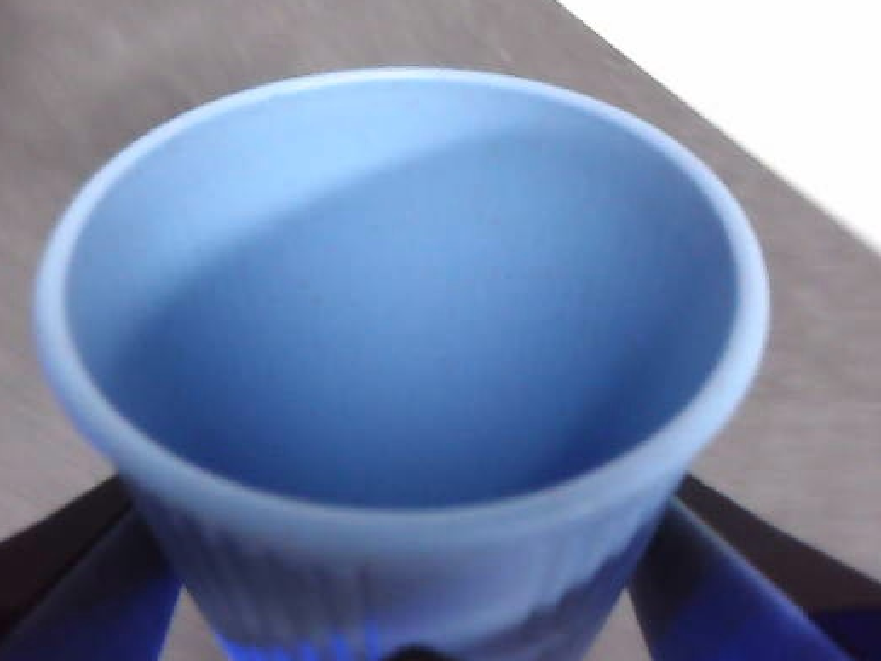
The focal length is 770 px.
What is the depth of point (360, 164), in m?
0.117
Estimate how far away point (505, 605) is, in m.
0.069
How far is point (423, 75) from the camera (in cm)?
11.0
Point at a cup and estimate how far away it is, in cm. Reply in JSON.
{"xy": [401, 336], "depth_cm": 13.4}
